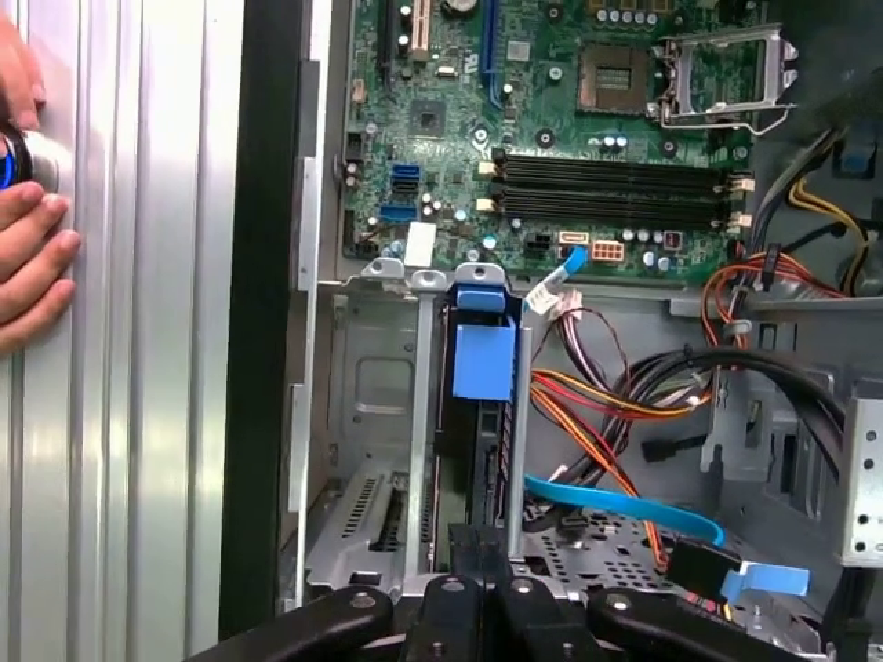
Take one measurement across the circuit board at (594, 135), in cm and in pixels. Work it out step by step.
True size: about 24.6 cm
Opposite edges: (346, 120), (750, 145)
Apparent size = sqrt((750 - 346)^2 + (145 - 120)^2) = 405 px
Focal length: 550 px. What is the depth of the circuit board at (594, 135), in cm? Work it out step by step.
Distance from the camera = focal length * true size / apparent size = 550 * 24.6 / 405 = 33.4 cm
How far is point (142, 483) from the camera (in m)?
0.362
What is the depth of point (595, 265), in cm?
33.4
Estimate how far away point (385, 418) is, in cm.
35.3
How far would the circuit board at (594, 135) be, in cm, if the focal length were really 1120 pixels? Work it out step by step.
Distance from the camera = focal length * true size / apparent size = 1120 * 24.6 / 405 = 68.0 cm
